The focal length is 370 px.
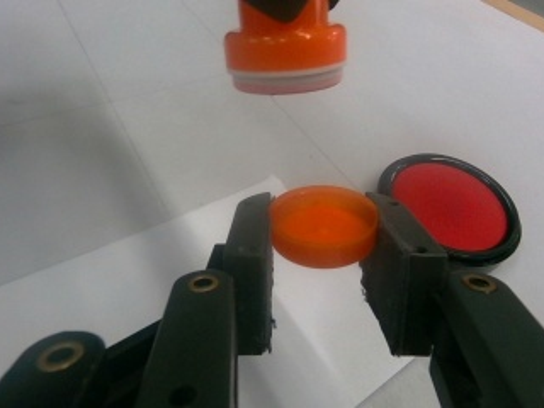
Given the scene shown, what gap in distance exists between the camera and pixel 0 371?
127 millimetres

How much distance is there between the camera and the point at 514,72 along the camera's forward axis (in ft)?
0.939

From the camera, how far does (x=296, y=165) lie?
201 millimetres

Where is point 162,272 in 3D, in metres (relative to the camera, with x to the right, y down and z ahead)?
(-0.045, 0.029, 0.155)

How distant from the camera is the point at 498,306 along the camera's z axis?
2.38 inches

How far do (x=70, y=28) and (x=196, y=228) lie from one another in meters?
0.206

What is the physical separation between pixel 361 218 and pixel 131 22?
28.0 cm

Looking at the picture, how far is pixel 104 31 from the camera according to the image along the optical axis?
27.3 centimetres

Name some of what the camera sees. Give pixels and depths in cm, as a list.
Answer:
- cap (451, 204): 17.4 cm
- stamp (288, 45): 7.1 cm

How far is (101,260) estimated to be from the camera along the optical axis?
0.156 m

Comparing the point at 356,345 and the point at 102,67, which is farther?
the point at 102,67

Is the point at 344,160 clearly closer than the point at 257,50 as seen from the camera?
No

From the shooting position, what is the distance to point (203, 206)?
178mm

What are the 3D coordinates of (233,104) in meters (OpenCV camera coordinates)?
(-0.023, -0.062, 0.231)

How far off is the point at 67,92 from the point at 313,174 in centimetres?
15.7

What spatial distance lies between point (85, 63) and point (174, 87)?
64 mm

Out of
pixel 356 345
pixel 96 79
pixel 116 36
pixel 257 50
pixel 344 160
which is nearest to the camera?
pixel 257 50

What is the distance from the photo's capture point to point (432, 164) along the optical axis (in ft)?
0.629
